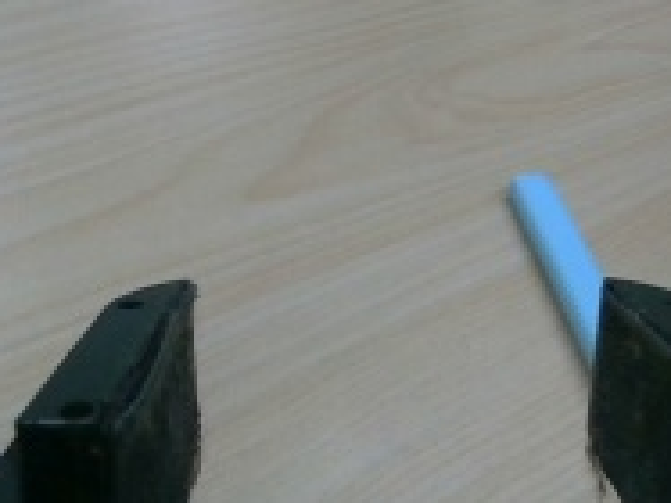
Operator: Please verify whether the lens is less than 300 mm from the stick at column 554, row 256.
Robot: yep
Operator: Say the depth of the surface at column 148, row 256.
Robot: 176 mm from the camera.
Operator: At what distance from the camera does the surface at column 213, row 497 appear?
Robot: Roughly 135 mm from the viewpoint.
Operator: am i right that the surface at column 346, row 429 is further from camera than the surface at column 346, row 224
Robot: nope
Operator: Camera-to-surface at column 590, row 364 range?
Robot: It's 170 mm away.
